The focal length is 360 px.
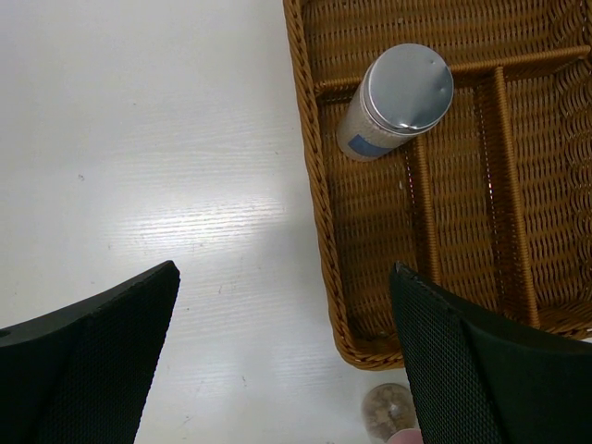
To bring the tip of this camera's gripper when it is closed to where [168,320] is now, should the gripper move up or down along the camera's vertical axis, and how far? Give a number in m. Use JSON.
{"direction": "down", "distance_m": 0.019}

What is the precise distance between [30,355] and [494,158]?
39.4 centimetres

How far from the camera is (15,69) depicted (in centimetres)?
38.7

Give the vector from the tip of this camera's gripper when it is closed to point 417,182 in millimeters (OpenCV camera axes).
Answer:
(123, -58, 200)

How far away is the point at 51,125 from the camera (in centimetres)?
38.9

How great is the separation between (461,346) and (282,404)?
0.368 m

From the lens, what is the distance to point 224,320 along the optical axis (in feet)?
1.306

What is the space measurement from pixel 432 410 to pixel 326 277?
0.238 meters

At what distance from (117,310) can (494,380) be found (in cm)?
9.2

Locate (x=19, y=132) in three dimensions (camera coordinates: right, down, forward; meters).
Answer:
(-0.299, -0.100, 0.389)

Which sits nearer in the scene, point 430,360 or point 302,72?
point 430,360

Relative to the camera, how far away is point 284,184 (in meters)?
0.393

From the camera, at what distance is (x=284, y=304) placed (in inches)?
15.67

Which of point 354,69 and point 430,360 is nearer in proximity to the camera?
point 430,360

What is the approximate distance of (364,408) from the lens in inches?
15.75

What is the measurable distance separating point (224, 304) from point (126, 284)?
0.961 feet

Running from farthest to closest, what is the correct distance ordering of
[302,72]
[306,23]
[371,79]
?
[306,23] → [302,72] → [371,79]

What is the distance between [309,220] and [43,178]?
29.3 cm

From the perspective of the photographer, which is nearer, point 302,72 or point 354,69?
point 302,72

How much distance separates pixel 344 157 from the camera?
0.386m

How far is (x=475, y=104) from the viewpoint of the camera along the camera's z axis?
384mm

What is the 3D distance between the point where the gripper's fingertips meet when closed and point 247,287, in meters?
0.257

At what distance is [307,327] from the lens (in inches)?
15.72

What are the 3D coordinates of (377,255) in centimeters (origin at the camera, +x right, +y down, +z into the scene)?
(8.8, 3.3, 39.0)

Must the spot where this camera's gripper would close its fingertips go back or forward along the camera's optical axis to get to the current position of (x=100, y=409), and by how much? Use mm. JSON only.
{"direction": "back", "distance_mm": 58}

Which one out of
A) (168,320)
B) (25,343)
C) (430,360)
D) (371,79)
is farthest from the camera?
(371,79)

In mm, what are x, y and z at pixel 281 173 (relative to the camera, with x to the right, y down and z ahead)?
(-16, -56, 393)
